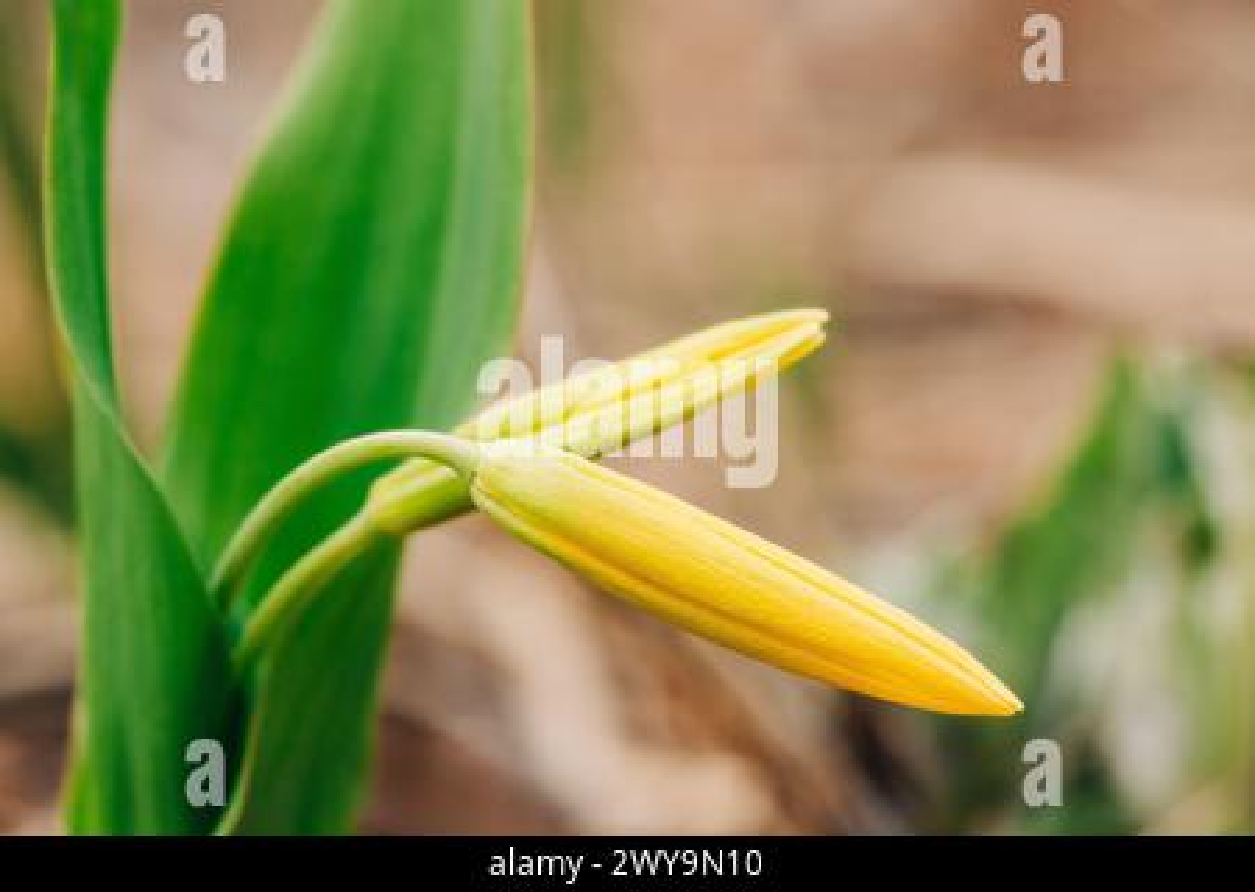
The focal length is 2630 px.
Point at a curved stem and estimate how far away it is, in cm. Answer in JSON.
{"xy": [322, 478], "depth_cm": 14.0}
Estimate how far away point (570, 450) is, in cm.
13.5
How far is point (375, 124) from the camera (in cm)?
16.4
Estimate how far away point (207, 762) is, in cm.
15.4
